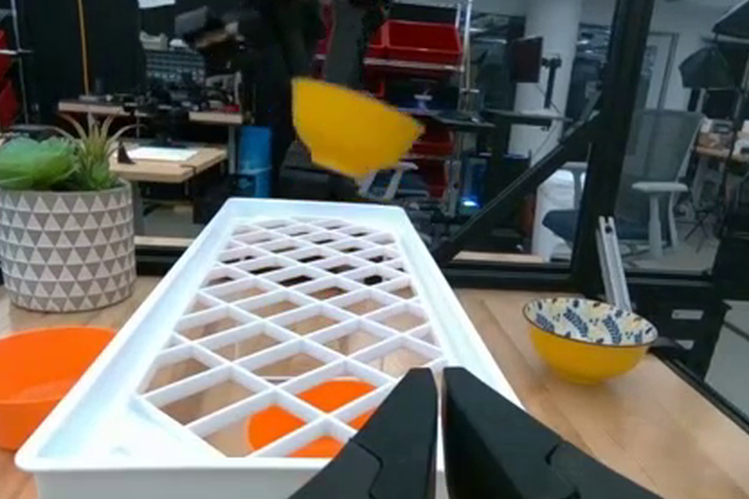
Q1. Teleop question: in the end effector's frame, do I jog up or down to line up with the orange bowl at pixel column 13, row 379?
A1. down

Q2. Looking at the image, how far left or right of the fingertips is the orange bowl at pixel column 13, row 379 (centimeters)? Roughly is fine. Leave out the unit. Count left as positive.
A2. 29

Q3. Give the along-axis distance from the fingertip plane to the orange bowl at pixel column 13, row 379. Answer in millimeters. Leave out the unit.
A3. 286

